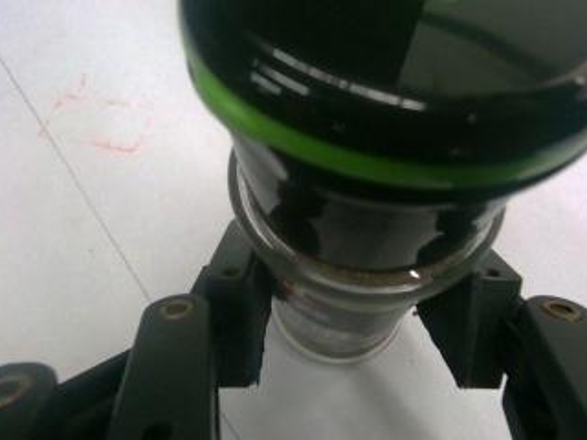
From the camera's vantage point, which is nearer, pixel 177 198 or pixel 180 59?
pixel 177 198

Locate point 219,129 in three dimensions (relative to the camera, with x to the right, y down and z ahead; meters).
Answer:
(-0.030, -0.037, 0.163)

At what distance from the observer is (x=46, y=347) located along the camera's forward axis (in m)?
0.125

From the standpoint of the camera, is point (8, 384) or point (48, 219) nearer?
point (8, 384)

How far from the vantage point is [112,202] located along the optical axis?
0.148 meters

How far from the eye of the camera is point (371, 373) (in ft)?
0.388

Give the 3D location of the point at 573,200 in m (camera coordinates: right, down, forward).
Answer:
(0.104, -0.007, 0.144)

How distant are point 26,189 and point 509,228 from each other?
0.178m

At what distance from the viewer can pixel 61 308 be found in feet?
0.427

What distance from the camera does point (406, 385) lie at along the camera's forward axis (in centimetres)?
11.6

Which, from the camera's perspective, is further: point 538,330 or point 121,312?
point 121,312

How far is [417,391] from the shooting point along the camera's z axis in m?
0.115

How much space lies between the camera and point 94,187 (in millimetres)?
151

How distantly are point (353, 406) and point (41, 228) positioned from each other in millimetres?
122

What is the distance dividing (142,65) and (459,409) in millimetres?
184

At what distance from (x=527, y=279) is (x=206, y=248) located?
0.109 meters

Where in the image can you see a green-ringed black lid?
[380, 178]

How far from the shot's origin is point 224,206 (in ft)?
0.480
